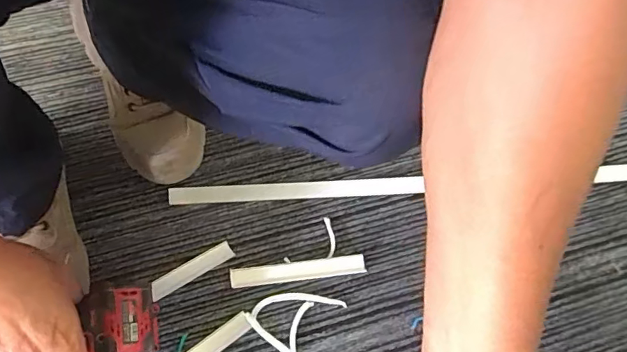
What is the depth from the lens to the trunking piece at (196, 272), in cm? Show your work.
Edges: (151, 294), (231, 248)
Actual size parallel to the image plane ≈ 10.1 cm
Size in the image = √((231 - 151)² + (294 - 248)²) = 92 px
Focal length ≈ 500 px
Distance = focal length × actual size / size in the image = 500 × 10.1 / 92 = 54.9 cm
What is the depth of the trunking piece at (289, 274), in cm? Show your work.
Edges: (230, 280), (365, 263)
Actual size parallel to the image plane ≈ 15.0 cm
Size in the image = √((365 - 230)² + (280 - 263)²) = 136 px
Distance = focal length × actual size / size in the image = 500 × 15.0 / 136 = 55.1 cm
